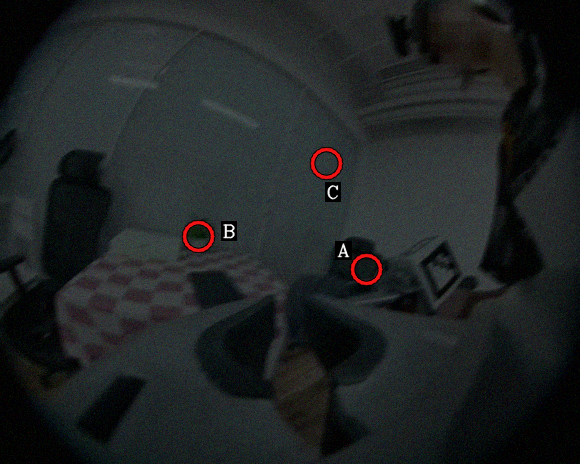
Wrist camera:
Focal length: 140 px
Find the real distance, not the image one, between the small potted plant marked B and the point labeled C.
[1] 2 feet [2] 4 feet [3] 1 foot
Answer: [2] 4 feet
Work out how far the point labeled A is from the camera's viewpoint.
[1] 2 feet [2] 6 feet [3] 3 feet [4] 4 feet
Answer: [4] 4 feet
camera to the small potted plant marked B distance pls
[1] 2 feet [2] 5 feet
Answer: [1] 2 feet
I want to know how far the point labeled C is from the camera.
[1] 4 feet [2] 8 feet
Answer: [1] 4 feet
